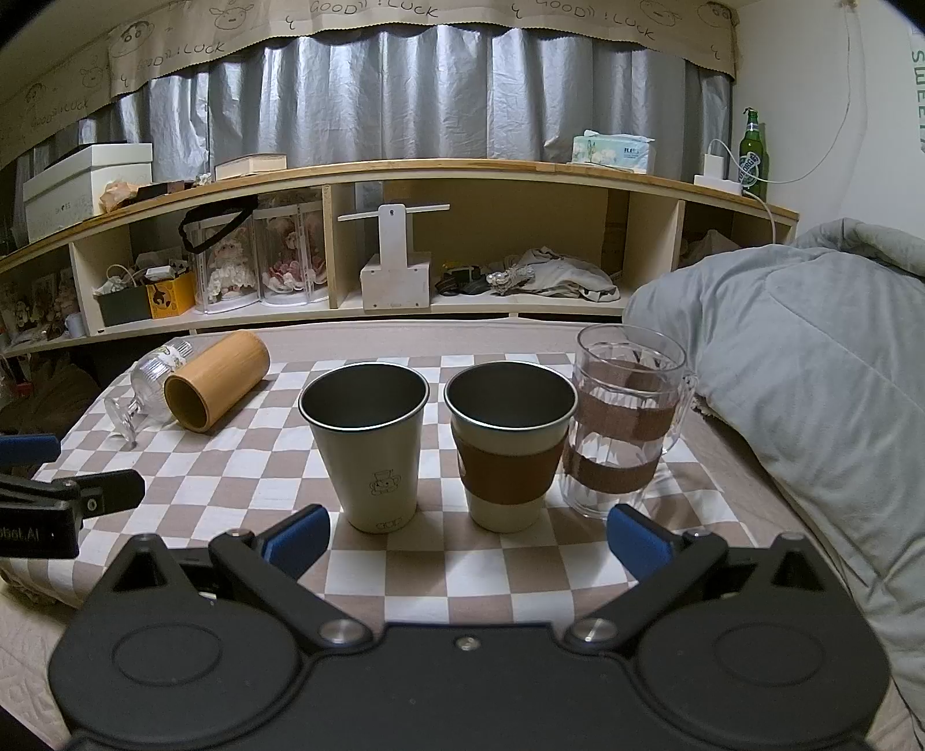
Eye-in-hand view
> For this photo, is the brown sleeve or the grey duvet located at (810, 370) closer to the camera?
The brown sleeve.
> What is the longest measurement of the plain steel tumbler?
About 11.8 centimeters.
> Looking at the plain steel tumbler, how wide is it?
About 6.8 centimeters.
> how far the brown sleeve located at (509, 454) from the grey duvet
About 40.9 centimeters.
